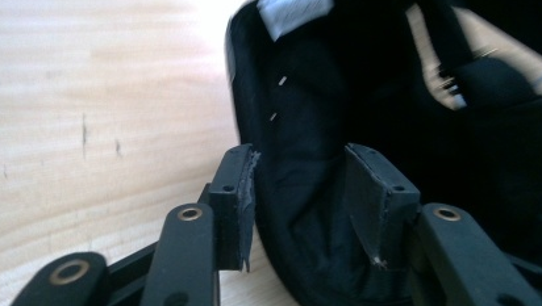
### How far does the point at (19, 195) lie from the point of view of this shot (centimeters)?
Estimated at 16.7 cm.

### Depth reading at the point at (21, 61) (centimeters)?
Maybe 23.6 cm.

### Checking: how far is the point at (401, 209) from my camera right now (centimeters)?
I'd say 7.2 cm.

